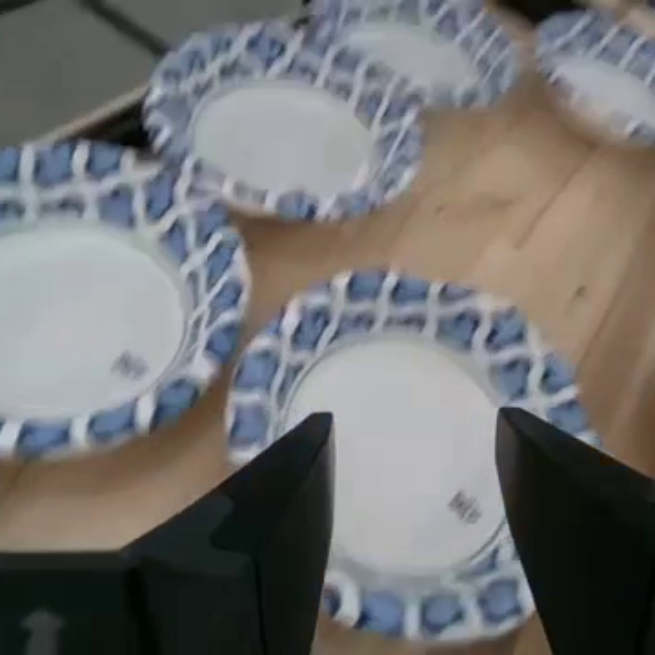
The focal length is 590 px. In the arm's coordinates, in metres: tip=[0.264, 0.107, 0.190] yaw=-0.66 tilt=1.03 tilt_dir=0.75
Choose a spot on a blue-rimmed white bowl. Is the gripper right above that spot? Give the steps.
Blue-rimmed white bowl: pixel (39, 279)
Where the gripper would land: (268, 639)
Error right in the picture ≈ -0.145 m
Error up in the picture ≈ 0.171 m
Picture right, in the arm's axes = (cos(yaw), sin(yaw)) = (cos(-0.66), sin(-0.66)) = (0.790, -0.613)
Picture up, in the arm's axes = (-sin(yaw), cos(yaw)) = (0.613, 0.790)
Move = error right * picture right + error up * picture up = -0.145 * (0.790, -0.613) + 0.171 * (0.613, 0.790) = (-0.010, 0.224) m
Target = tip + move = (0.264, 0.107) + (-0.010, 0.224) = (0.254, 0.331) m
Distance to move = sqrt((-0.010)^2 + 0.224^2) = 0.224 m
Lined up (within 0.02 m)? 0.224 >= 0.02, so no
